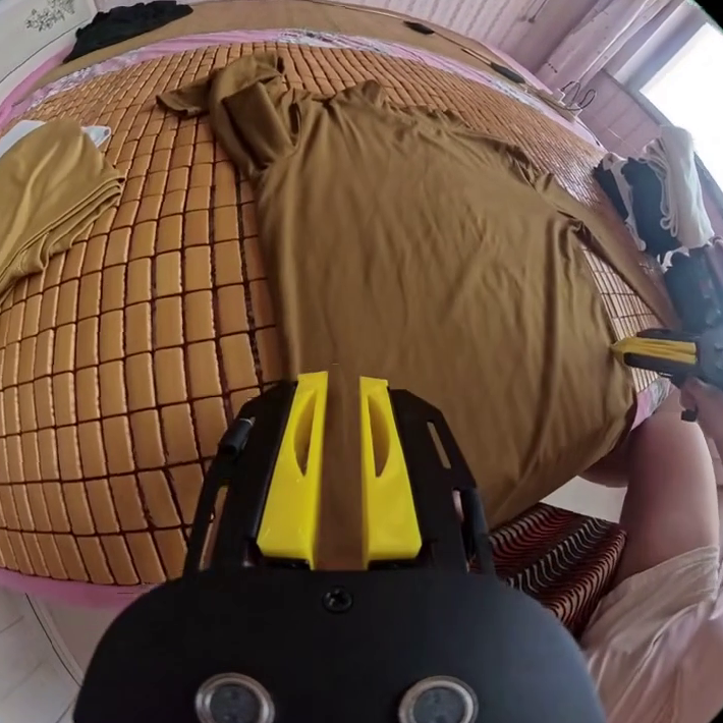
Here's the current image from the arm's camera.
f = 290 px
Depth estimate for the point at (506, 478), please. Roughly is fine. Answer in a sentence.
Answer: That's 20 centimeters.
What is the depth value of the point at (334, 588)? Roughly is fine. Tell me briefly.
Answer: Roughly 5 centimeters from the viewpoint.
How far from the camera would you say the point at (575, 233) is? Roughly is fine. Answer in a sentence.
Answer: Its depth is about 34 centimeters.
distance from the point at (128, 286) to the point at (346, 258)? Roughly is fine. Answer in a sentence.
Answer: It's about 16 centimeters.
